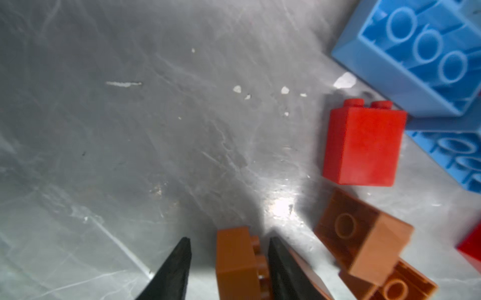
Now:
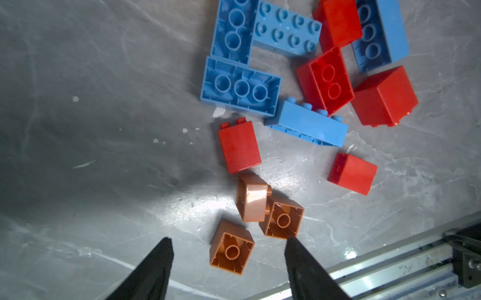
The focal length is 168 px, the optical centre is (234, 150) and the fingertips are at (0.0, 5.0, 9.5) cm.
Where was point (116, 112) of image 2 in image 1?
[197, 21]
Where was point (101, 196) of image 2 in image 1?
[131, 141]
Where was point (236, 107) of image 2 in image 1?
[406, 75]
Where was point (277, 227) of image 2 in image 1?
[382, 298]
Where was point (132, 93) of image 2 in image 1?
[232, 1]
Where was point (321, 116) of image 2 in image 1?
out of view
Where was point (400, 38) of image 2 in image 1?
out of view
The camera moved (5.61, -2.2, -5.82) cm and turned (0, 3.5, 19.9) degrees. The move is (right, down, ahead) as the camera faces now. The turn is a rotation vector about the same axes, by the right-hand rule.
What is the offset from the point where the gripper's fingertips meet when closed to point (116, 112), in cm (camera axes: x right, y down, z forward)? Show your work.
Match in image 1: (197, 21)
Lens distortion: small
Corrected for the turn = (197, 21) rotated by (0, -3.5, -19.9) degrees = (143, 41)
Shift in y = 41 - 112 = -71 px
Pixels from centre = 41 - 150 = -109 px
Depth = (focal length × move down - pixels from centre × move ahead) / shift = (168 × (-2.2) - (-109) × (-5.82)) / (-71) = (-369.6 - 634.38) / (-71) = -1003.98 / (-71) = 14.1 cm
Right of the camera ≈ -9.8 cm
Down from the camera ≈ -3.0 cm
Offset = (right, down, depth) - fingertips = (-9.8, -3.0, 14.1) - (0.0, 5.0, 9.5) = (-9.8, -8.0, 4.6) cm
Between the fingers? no
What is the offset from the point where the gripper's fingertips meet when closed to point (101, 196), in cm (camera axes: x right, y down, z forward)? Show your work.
Match in image 1: (131, 141)
Lens distortion: small
Corrected for the turn = (131, 141) rotated by (0, -3.5, -19.9) degrees = (120, 179)
Shift in x = 120 - 101 = 19 px
Pixels from centre = 120 - 234 = -114 px
Depth = (focal length × move right - pixels from centre × move ahead) / shift = (168 × 5.61 - (-114) × (-5.82)) / 19 = (942.48 - 663.48) / 19 = 279 / 19 = 14.7 cm
Right of the camera ≈ -11.6 cm
Down from the camera ≈ 3.8 cm
Offset = (right, down, depth) - fingertips = (-11.6, 3.8, 14.7) - (0.0, 5.0, 9.5) = (-11.6, -1.2, 5.2) cm
Between the fingers? no
